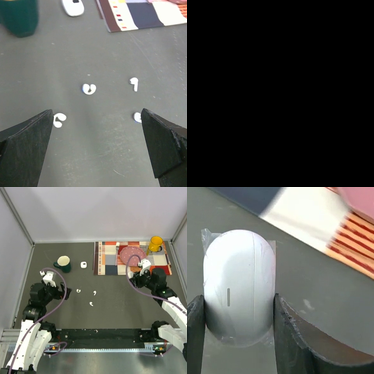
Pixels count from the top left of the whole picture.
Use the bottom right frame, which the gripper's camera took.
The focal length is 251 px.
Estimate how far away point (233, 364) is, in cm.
28.5
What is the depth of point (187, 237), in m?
0.33
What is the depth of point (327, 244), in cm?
31.2
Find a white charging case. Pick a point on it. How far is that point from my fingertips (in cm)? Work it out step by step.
Where the fingertips would meet: pixel (241, 302), depth ≈ 14.9 cm
White charging case: pixel (238, 275), depth ≈ 12.7 cm
Forward = object depth − fingertip depth = 12.7 − 14.9 = -2.2 cm
Right of the fingertips ≈ -0.1 cm
Down from the fingertips ≈ -1.6 cm
Total distance = √(forward² + right² + down²) = √((-2.2)² + (-0.1)² + (-1.6)²) = 2.7 cm
